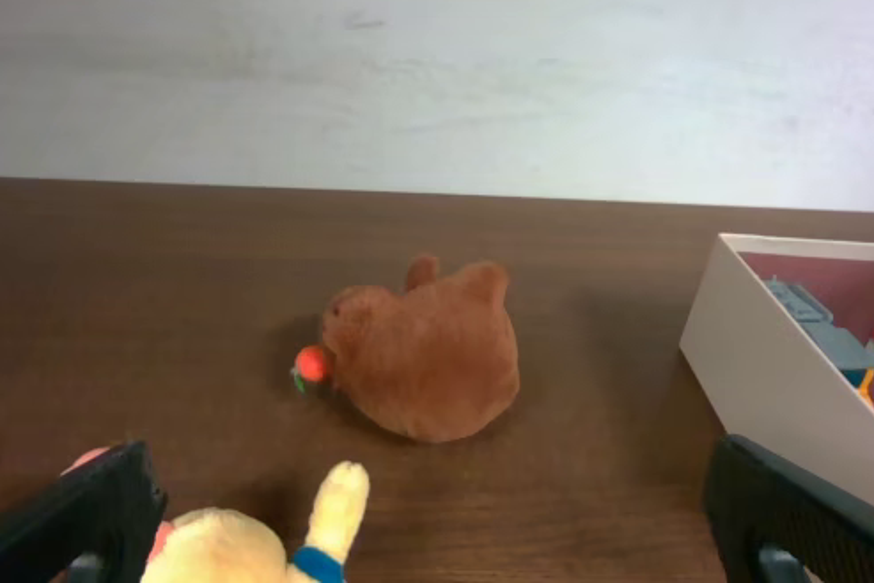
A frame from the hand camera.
Q1. If a line-scan sensor read this frame column by column starting from the right edge, which would it capture first, the yellow plush toy at (x=252, y=546) or the brown plush animal at (x=428, y=357)?
A1. the brown plush animal

Q2. To bring the brown plush animal at (x=428, y=357) toward the yellow plush toy at (x=252, y=546), should the gripper drag it leftward in the image?
A2. yes

Q3. If they were exactly equal in size, which would fill less of the frame: the brown plush animal at (x=428, y=357) or the yellow plush toy at (x=252, y=546)?
A3. the brown plush animal

Q4. Suppose a depth sensor read the brown plush animal at (x=428, y=357) as exactly as far away as the yellow plush toy at (x=252, y=546), and the reading for the yellow plush toy at (x=252, y=546) was accurate. Was the reading for the brown plush animal at (x=428, y=357) too low or too high?
A4. too low

